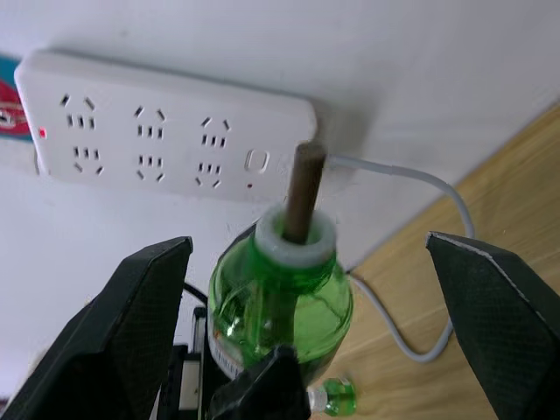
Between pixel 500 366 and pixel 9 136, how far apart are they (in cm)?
30.5

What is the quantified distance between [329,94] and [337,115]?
0.02 metres

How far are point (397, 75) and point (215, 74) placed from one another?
12.7 cm

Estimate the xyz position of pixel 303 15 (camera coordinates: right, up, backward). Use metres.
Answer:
(0.013, 0.118, -0.201)

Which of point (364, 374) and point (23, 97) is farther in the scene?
point (364, 374)

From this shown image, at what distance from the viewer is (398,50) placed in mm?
222

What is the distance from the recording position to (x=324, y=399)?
445 millimetres

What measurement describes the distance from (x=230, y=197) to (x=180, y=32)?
0.13 meters

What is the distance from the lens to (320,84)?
24.0 cm

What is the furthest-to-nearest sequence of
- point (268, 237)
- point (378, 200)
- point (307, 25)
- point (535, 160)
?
point (378, 200) → point (535, 160) → point (307, 25) → point (268, 237)

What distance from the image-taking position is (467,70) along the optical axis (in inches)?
9.29

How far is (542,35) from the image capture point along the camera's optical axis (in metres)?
0.22

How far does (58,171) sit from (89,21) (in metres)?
0.11

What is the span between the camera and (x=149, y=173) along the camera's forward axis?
10.35 inches

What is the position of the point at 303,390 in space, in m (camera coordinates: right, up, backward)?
(0.005, -0.039, -0.075)

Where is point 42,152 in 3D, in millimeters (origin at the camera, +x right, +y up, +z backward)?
(-171, 43, -241)

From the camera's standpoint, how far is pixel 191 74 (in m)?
0.23

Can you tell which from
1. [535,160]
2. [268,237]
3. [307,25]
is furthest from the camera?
[535,160]

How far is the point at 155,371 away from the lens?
0.07 metres

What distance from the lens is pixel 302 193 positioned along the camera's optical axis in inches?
3.14

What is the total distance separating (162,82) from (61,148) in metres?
0.09

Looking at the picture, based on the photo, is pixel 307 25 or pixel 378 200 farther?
pixel 378 200
